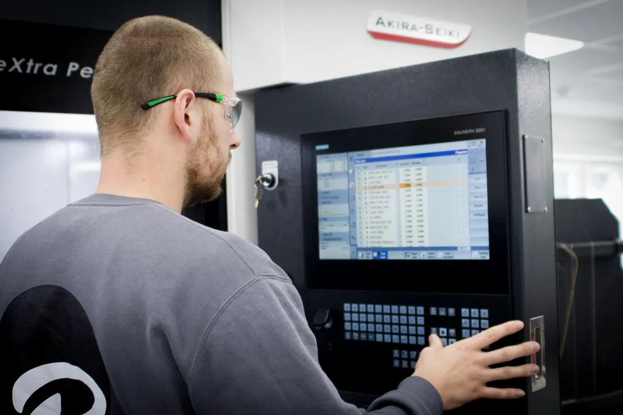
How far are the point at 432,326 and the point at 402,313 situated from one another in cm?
7

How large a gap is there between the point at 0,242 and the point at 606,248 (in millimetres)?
1913

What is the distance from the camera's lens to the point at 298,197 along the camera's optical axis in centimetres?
150

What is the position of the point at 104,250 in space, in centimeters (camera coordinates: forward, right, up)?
(75, -26, -5)

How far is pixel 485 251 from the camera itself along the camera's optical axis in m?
1.23

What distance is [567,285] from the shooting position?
202cm

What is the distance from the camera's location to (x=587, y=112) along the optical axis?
6.22 m

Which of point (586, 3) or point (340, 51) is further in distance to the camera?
point (586, 3)

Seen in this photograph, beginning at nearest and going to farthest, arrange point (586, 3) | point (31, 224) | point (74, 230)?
point (74, 230) < point (31, 224) < point (586, 3)

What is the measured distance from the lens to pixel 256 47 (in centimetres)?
155

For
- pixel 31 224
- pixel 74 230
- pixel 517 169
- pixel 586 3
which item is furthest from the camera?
pixel 586 3

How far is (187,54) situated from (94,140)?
2.42 feet

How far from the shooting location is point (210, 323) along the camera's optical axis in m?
0.70

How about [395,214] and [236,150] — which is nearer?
[395,214]

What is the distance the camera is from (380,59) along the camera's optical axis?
5.21 ft

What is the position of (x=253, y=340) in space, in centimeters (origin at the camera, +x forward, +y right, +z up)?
(71, -7, -16)

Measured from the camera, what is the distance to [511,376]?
114cm

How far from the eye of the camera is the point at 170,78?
0.87 meters

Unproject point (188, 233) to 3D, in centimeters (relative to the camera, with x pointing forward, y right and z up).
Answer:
(76, -16, -3)

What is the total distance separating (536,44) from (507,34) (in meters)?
2.53

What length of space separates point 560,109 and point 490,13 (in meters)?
4.74

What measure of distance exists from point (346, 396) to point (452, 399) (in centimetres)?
46
